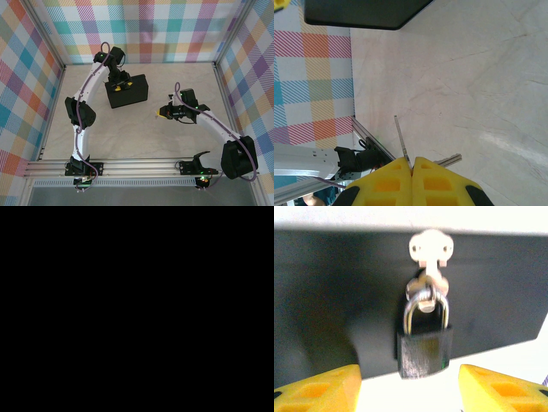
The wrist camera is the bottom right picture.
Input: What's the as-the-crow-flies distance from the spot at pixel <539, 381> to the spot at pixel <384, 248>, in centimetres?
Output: 67.7 centimetres.
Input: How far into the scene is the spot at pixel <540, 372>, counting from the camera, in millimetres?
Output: 515 millimetres.
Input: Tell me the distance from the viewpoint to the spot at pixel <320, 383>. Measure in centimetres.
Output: 7.0 centimetres.
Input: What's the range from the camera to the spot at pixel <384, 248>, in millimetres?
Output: 78 millimetres.
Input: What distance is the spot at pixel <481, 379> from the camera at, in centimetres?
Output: 7.1 centimetres.
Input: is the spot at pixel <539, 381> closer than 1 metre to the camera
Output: Yep.
